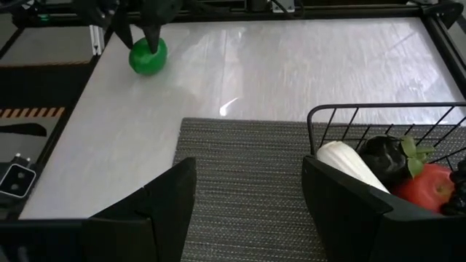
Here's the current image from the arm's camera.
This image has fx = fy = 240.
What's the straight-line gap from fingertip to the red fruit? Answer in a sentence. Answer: The red fruit is 28.1 cm away.
